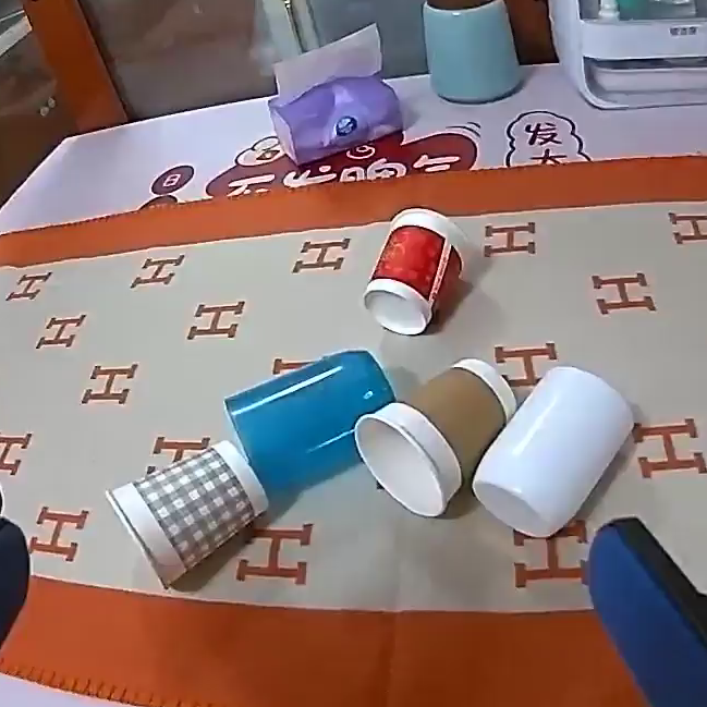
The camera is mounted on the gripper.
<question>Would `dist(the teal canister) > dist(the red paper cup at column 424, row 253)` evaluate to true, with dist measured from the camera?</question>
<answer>yes</answer>
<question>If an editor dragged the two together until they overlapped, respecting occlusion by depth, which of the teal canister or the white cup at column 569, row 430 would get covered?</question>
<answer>the teal canister</answer>
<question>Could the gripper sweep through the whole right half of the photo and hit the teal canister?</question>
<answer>yes</answer>
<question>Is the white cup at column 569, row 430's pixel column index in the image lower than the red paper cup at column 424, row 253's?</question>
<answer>no</answer>
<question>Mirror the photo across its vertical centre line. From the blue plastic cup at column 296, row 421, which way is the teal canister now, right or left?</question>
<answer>left</answer>
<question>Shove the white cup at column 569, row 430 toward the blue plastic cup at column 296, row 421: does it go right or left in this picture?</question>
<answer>left</answer>
